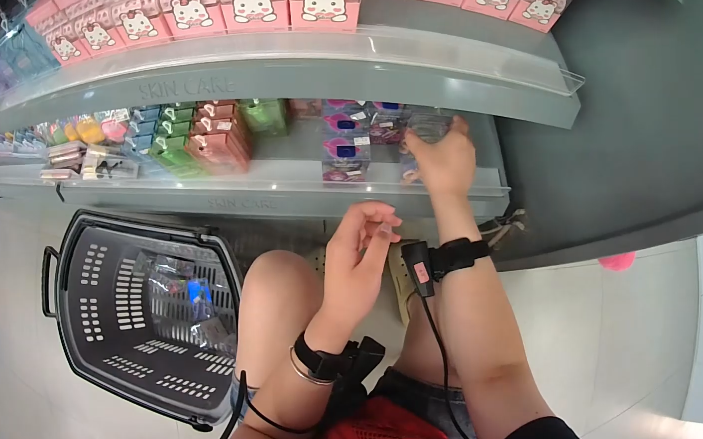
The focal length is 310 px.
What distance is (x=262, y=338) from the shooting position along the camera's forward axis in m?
0.359

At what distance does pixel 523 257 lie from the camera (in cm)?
59.9

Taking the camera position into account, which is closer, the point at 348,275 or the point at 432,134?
the point at 348,275

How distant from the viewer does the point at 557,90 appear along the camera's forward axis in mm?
306

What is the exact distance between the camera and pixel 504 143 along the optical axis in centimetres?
63.0

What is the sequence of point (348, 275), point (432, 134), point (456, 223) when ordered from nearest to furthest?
1. point (348, 275)
2. point (456, 223)
3. point (432, 134)

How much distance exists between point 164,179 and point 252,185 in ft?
0.579

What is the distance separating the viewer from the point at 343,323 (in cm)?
30.5

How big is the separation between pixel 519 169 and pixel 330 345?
1.714ft

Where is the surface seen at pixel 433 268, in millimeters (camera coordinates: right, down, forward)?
(100, 61, 363)

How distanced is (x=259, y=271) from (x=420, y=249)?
20.7 cm

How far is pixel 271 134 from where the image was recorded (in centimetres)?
53.4

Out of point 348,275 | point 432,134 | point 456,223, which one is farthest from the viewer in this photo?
point 432,134

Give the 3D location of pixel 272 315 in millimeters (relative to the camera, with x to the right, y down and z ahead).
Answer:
(-97, 119, 356)

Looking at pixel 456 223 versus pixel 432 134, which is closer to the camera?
pixel 456 223

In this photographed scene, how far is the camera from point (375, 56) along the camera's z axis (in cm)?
29.5

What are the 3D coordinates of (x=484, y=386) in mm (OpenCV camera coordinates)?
(144, 188, 280)

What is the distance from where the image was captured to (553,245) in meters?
0.507

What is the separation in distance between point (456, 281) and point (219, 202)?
0.413 meters

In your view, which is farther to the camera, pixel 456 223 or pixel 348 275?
pixel 456 223

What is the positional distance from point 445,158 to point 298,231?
1.859 feet

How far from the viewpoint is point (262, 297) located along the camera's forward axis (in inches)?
14.30

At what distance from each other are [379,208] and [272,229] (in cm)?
60.7
